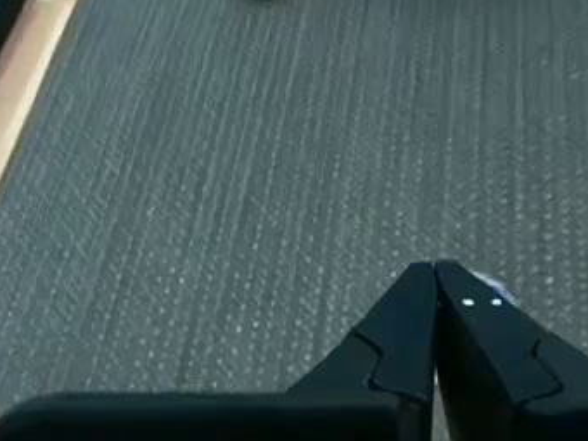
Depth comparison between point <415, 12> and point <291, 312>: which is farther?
point <415, 12>
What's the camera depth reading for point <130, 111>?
14.0 inches
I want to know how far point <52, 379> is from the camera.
11.7 inches
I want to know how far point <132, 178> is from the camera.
13.1 inches
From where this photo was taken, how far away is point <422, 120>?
11.6 inches
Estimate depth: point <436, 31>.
12.3 inches
